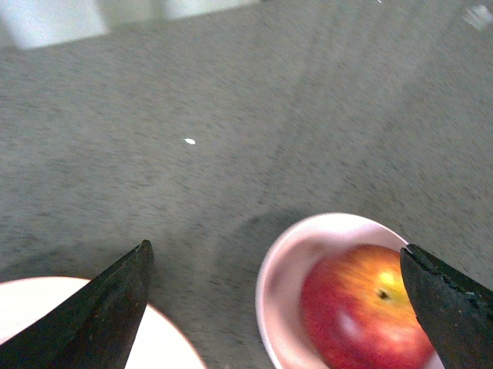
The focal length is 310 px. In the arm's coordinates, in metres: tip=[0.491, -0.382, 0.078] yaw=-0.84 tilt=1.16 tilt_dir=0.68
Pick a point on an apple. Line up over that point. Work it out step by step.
Apple: pixel (358, 317)
Where the gripper would land: (230, 334)
Offset right in the image ~ 0.060 m
Offset up in the image ~ -0.002 m
Image right, in the arm's axes = (cos(yaw), sin(yaw)) = (cos(-0.84), sin(-0.84)) = (0.667, -0.745)
Image up, in the arm's axes = (-sin(yaw), cos(yaw)) = (0.745, 0.667)
Move = offset right * image right + offset up * image up = 0.060 * (0.667, -0.745) + (-0.002) * (0.745, 0.667) = (0.039, -0.046) m
Goal = tip + move = (0.491, -0.382) + (0.039, -0.046) = (0.530, -0.428) m
Length of the move = sqrt(0.039**2 + (-0.046)**2) = 0.060 m
Lined up already (within 0.02 m)? 0.060 >= 0.02, so no
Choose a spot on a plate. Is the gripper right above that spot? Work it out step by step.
Plate: pixel (162, 346)
Where the gripper would land: (230, 334)
Offset right in the image ~ -0.043 m
Offset up in the image ~ -0.010 m
Image right, in the arm's axes = (cos(yaw), sin(yaw)) = (cos(-0.84), sin(-0.84)) = (0.667, -0.745)
Image up, in the arm's axes = (-sin(yaw), cos(yaw)) = (0.745, 0.667)
Move = offset right * image right + offset up * image up = -0.043 * (0.667, -0.745) + (-0.010) * (0.745, 0.667) = (-0.036, 0.025) m
Goal = tip + move = (0.491, -0.382) + (-0.036, 0.025) = (0.455, -0.357) m
Length of the move = sqrt((-0.036)**2 + 0.025**2) = 0.044 m
Lined up (within 0.02 m)? 0.044 >= 0.02, so no
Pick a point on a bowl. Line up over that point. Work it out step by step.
Bowl: pixel (322, 234)
Where the gripper would land: (230, 334)
Offset right in the image ~ 0.063 m
Offset up in the image ~ 0.066 m
Image right, in the arm's axes = (cos(yaw), sin(yaw)) = (cos(-0.84), sin(-0.84)) = (0.667, -0.745)
Image up, in the arm's axes = (-sin(yaw), cos(yaw)) = (0.745, 0.667)
Move = offset right * image right + offset up * image up = 0.063 * (0.667, -0.745) + 0.066 * (0.745, 0.667) = (0.091, -0.003) m
Goal = tip + move = (0.491, -0.382) + (0.091, -0.003) = (0.582, -0.385) m
Length of the move = sqrt(0.091**2 + (-0.003)**2) = 0.091 m
Lined up already (within 0.02 m)? 0.091 >= 0.02, so no
